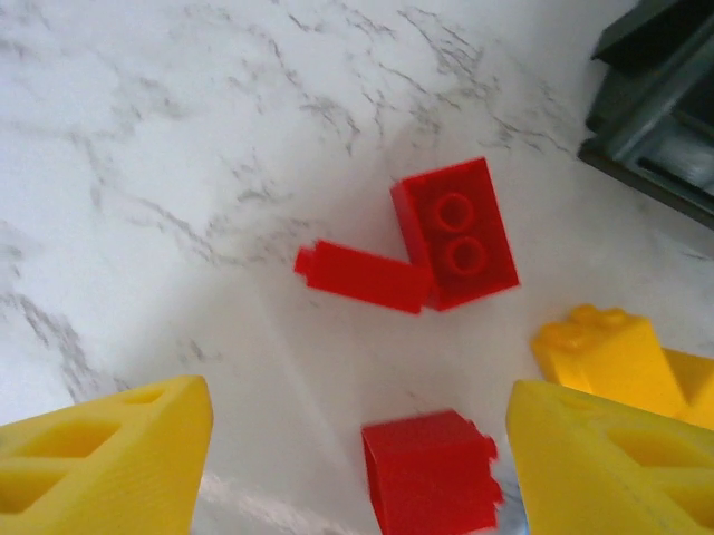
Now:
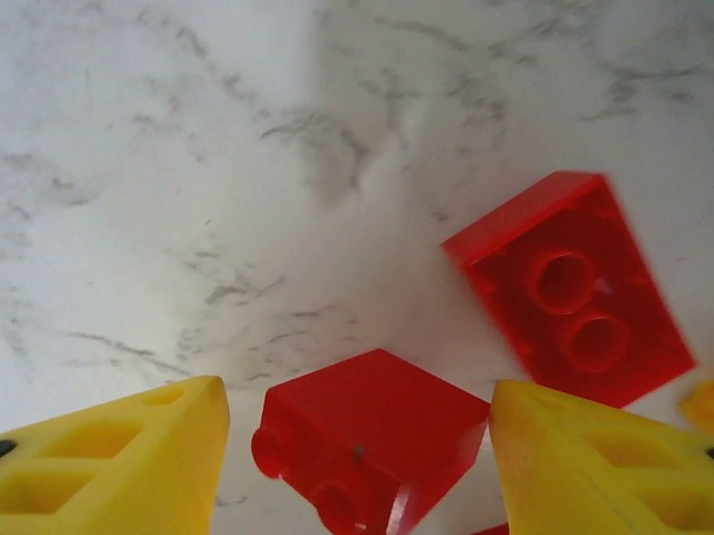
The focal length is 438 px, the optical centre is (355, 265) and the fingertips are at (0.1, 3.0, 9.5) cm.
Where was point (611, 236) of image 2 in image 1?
[484, 192]
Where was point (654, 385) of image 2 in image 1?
[496, 290]
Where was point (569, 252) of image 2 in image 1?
[460, 195]
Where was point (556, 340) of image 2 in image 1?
[445, 248]
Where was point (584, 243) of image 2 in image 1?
[468, 192]
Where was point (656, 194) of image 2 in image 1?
[519, 200]
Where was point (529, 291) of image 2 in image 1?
[434, 211]
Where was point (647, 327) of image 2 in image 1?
[496, 253]
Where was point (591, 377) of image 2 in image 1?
[462, 277]
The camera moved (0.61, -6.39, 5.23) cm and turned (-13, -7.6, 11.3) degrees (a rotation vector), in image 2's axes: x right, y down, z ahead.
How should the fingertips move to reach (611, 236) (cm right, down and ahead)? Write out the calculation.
Match in image 1: (484, 192)
Lens distortion: small
With the camera's turn undone = (484, 192) rotated by (13, 7.6, -11.3) degrees = (533, 44)
Parallax in y = 44 - 236 = -192 px
Pixels from centre = 44 - 265 = -221 px
Depth = (focal length * move down - pixels from centre * move ahead) / parallax = (438 * (-6.39) - (-221) * 5.23) / (-192) = (-2798.82 - (-1155.83)) / (-192) = -1642.99 / (-192) = 8.6 cm
Right of the camera = (x - centre x) * depth / focal length = (611 - 355) * 8.6 / 438 = 5.0 cm
Down from the camera = (y - centre y) * depth / focal length = (236 - 265) * 8.6 / 438 = -0.6 cm
From the fingertips = (right, down, depth) - fingertips = (5.0, -0.6, 8.6) - (0.1, 3.0, 9.5) = (4.9, -3.6, -0.9) cm
Is that point where the fingertips would close? no
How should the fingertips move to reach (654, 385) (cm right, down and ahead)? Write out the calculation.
Match in image 1: (496, 290)
Lens distortion: small
With the camera's turn undone = (496, 290) rotated by (13, 7.6, -11.3) degrees = (559, 152)
Parallax in y = 152 - 385 = -233 px
Pixels from centre = 152 - 265 = -113 px
Depth = (focal length * move down - pixels from centre * move ahead) / parallax = (438 * (-6.39) - (-113) * 5.23) / (-233) = (-2798.82 - (-590.99)) / (-233) = -2207.83 / (-233) = 9.5 cm
Right of the camera = (x - centre x) * depth / focal length = (654 - 355) * 9.5 / 438 = 6.5 cm
Down from the camera = (y - centre y) * depth / focal length = (385 - 265) * 9.5 / 438 = 2.6 cm
From the fingertips = (right, down, depth) - fingertips = (6.5, 2.6, 9.5) - (0.1, 3.0, 9.5) = (6.4, -0.4, 0.0) cm
Is that point where the fingertips would close? no
